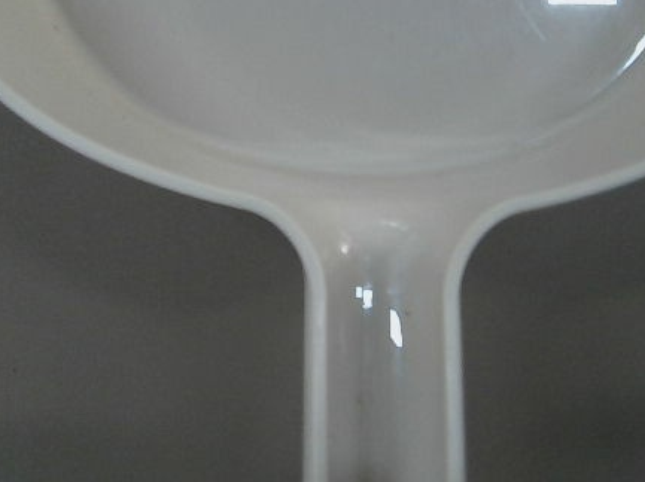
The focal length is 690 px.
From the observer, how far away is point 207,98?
21.1 centimetres

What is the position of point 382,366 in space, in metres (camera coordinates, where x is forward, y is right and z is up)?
(0.150, 0.013, -0.027)

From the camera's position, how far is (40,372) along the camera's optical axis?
22.9cm

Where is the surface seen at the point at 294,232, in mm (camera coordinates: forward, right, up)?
(151, -6, 2)

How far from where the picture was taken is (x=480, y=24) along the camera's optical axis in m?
0.214

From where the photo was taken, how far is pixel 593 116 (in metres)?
0.203

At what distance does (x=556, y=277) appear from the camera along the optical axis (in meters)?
0.233

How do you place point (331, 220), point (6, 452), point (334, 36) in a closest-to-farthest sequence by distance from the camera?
1. point (331, 220)
2. point (334, 36)
3. point (6, 452)

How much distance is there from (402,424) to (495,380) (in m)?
0.103

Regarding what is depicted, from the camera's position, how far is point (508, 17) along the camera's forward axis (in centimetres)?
21.4

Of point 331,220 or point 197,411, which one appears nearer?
point 331,220

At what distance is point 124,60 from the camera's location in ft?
0.679

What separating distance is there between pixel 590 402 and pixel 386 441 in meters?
0.126

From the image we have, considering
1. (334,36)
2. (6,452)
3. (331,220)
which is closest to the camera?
(331,220)

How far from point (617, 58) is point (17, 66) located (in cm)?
17.3

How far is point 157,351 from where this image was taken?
0.230m

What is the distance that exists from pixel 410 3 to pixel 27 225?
0.138 metres

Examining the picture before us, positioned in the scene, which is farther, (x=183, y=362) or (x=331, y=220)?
(x=183, y=362)

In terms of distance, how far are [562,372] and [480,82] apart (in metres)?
0.104

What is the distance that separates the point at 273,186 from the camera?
164 millimetres

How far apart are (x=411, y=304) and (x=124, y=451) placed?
5.25 inches

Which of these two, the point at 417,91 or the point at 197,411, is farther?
the point at 197,411

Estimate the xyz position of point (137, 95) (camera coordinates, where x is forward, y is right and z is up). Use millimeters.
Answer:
(207, -55, 44)
